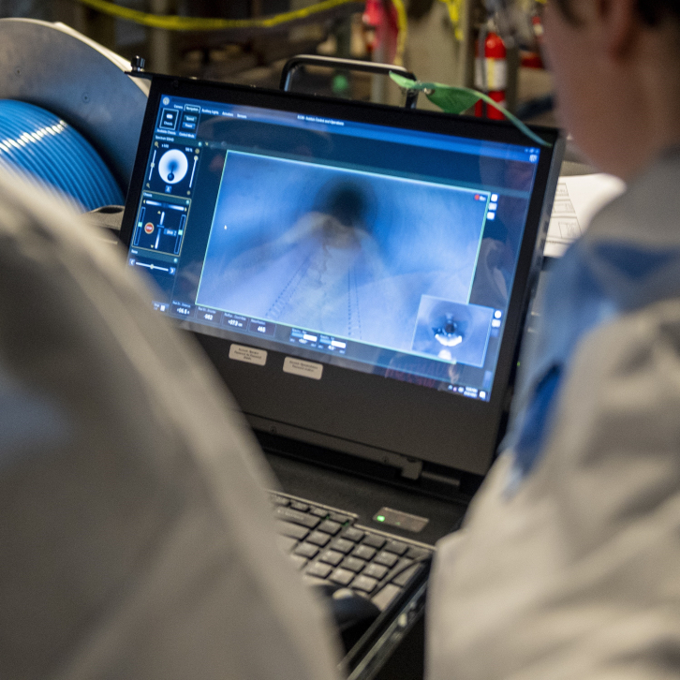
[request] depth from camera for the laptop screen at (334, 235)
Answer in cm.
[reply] I'd estimate 154.1 cm.
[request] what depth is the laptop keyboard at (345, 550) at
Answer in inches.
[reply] Somewhere near 55.4 in.
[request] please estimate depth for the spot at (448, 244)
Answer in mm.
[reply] Its depth is about 1501 mm.
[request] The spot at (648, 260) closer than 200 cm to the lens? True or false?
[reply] true
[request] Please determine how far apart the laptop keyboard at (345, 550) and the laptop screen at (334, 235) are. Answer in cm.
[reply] Around 30.1 cm, point to point.
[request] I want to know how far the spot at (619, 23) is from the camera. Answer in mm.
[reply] Roughly 1148 mm.
